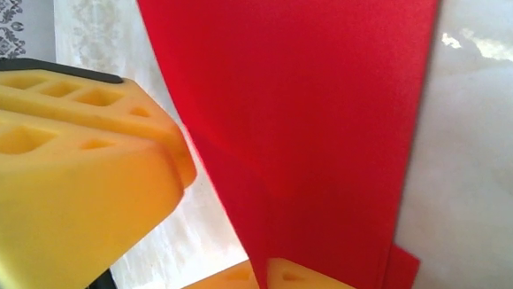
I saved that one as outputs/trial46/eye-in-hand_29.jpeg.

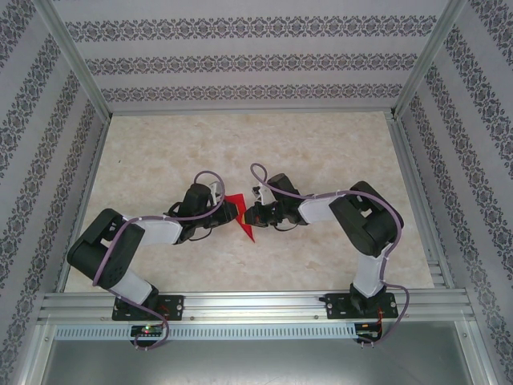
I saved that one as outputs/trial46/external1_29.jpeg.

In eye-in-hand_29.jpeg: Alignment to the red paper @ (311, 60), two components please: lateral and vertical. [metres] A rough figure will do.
right 0.01 m; up 0.05 m
